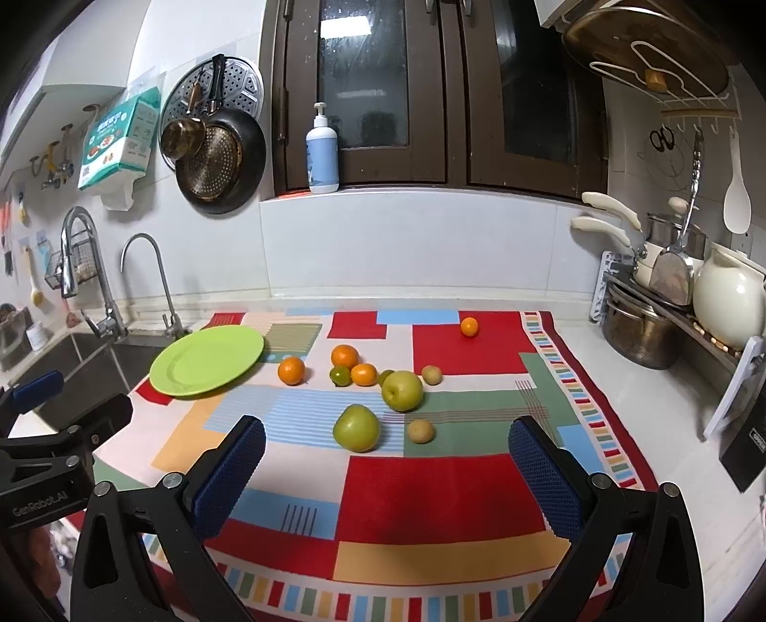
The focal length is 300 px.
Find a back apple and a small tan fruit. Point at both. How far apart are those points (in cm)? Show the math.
Back apple: at (402, 390), depth ≈ 33.2 cm
Small tan fruit: at (422, 430), depth ≈ 29.6 cm
Offset in the image plane ≈ 4.1 cm
Depth offset = 33.2 − 29.6 = 3.6 cm
Total distance = √(offset in the image plane² + depth offset²) = √(4.1² + 3.6²) = 5.5 cm
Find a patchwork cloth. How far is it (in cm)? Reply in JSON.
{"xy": [422, 498], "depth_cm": 24.0}
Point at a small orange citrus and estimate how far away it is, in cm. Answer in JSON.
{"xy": [365, 373], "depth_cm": 38.6}
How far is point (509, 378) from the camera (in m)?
0.40
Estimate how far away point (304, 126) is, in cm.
49.1
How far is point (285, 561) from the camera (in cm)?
17.7
